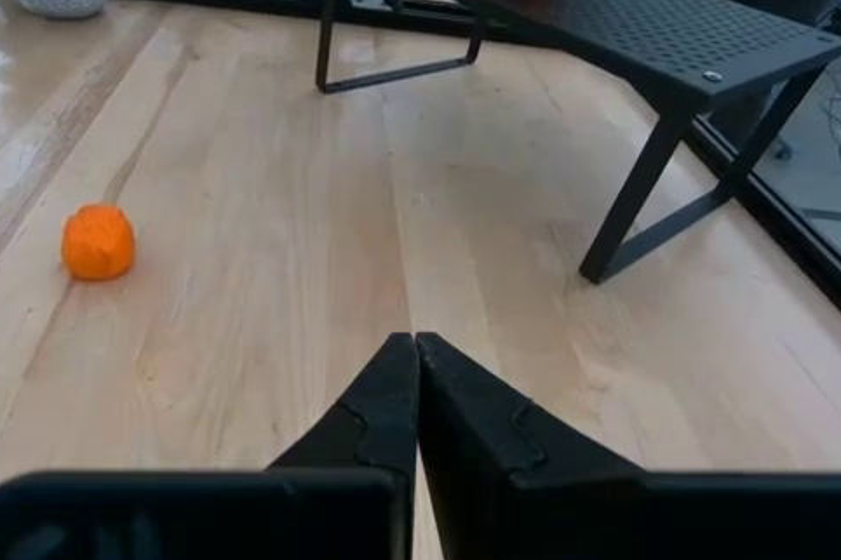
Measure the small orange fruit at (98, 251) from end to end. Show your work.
True size ≈ 4.2 cm
Edges: (98, 204), (98, 279)
Size in pixels = 279 - 204 = 75 px
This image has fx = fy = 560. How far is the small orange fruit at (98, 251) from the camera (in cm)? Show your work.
Distance from the camera = focal length × true size / size in pixels = 560 × 4.2 / 75 = 31.4 cm
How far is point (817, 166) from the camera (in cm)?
258.2
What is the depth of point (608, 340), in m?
0.33
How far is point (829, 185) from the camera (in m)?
2.44
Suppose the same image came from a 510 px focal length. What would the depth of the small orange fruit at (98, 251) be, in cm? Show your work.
Distance from the camera = focal length × true size / size in pixels = 510 × 4.2 / 75 = 28.6 cm
